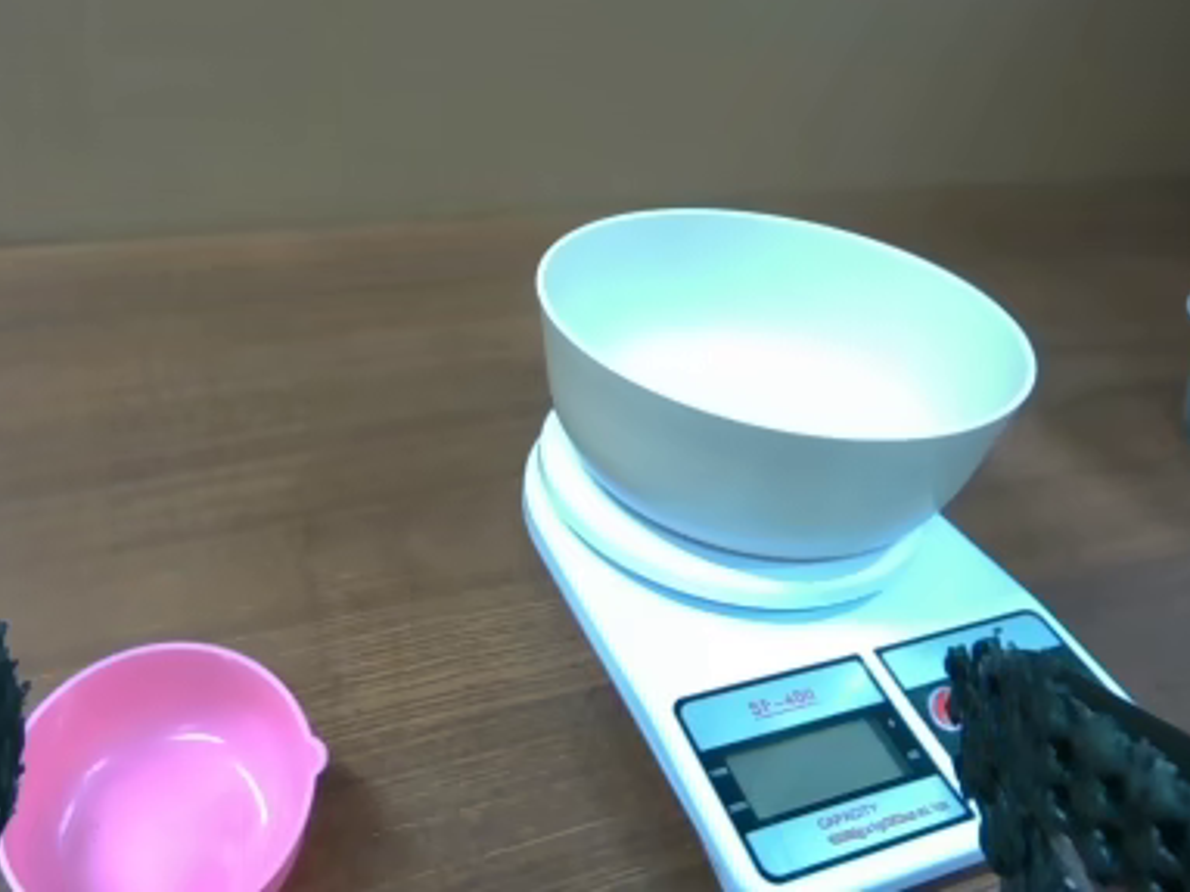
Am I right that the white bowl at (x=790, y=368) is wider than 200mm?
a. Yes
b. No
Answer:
b.
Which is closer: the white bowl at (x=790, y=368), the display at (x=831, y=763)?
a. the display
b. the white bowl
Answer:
a.
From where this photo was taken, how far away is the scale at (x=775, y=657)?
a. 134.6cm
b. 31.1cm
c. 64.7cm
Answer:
b.
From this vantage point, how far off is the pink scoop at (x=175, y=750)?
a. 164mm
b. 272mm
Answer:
b.
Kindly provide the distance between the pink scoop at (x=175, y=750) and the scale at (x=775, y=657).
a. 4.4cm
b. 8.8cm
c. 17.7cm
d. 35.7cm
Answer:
c.
